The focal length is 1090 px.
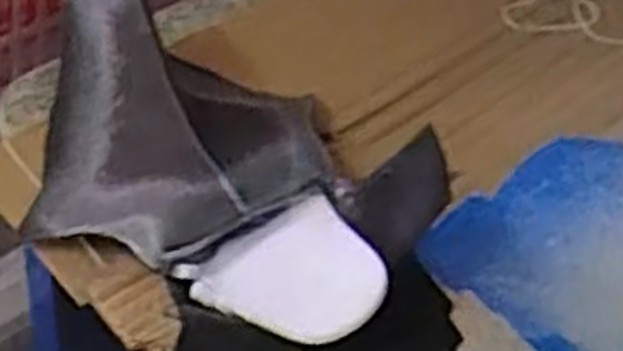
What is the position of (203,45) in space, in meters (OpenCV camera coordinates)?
(-0.060, -0.073, 0.608)

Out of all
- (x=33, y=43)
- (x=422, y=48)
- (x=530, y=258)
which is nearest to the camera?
(x=530, y=258)

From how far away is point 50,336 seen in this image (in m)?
0.876

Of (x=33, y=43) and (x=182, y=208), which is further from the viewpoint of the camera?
(x=33, y=43)

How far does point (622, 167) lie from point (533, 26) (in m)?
0.118

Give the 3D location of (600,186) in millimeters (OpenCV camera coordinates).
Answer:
(146, 6, 571)

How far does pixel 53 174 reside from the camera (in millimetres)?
527

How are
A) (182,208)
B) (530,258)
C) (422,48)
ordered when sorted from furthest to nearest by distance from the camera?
(422,48)
(530,258)
(182,208)

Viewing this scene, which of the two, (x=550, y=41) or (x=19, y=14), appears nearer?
(x=550, y=41)

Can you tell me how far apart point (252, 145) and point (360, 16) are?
151 mm

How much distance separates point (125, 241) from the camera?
0.487 meters

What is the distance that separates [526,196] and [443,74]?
9.8cm

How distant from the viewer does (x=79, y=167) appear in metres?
0.528

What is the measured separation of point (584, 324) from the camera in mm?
520

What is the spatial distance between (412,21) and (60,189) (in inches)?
9.22

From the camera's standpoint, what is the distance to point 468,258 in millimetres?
531

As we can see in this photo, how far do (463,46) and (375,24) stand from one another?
52 mm

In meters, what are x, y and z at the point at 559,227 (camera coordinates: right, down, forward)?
(0.121, 0.026, 0.550)

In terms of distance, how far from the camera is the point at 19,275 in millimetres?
791

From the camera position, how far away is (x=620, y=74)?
2.117 ft

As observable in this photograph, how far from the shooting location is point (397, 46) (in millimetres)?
618

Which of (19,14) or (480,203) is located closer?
(480,203)
